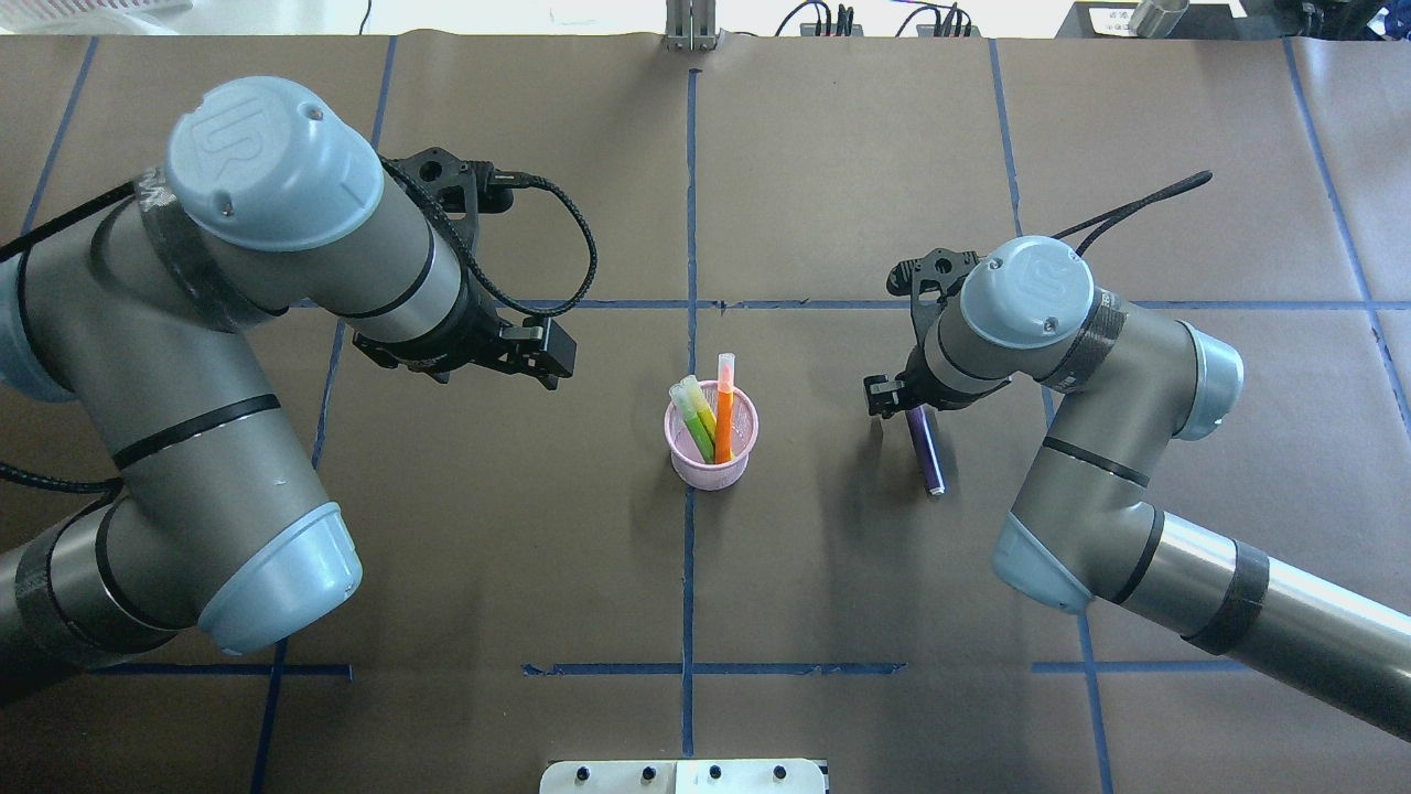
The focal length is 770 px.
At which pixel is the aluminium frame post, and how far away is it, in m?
(690, 24), 0.992 m
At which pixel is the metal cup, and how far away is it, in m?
(1152, 19), 1.076 m
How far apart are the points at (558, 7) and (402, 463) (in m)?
0.768
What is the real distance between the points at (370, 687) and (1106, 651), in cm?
72.1
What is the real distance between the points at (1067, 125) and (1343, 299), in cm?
37.7
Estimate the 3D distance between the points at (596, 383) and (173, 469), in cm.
52.6
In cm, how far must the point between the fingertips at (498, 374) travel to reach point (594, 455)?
22.0
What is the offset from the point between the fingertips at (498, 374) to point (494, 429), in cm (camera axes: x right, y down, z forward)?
-6.2, 5.4, 20.9
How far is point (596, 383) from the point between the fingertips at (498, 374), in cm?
23.0
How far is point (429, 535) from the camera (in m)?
0.798
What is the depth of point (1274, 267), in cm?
92.4
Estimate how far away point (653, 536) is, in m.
0.801
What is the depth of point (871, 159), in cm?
97.1
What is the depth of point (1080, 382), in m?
0.544
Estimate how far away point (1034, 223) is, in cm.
93.8
